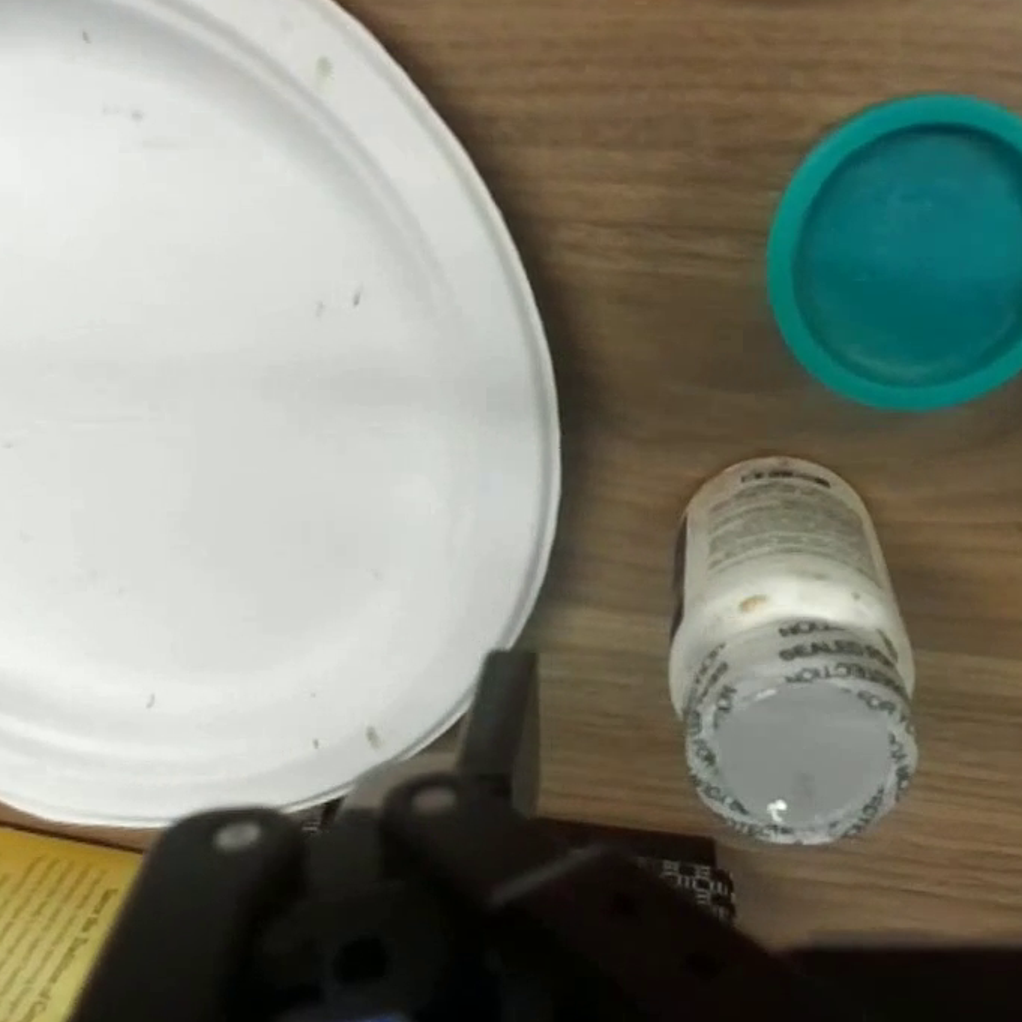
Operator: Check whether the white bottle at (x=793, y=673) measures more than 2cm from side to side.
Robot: yes
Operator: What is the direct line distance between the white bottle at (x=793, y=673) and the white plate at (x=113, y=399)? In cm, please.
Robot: 17.3
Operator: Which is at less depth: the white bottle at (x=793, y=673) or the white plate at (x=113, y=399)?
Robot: white bottle
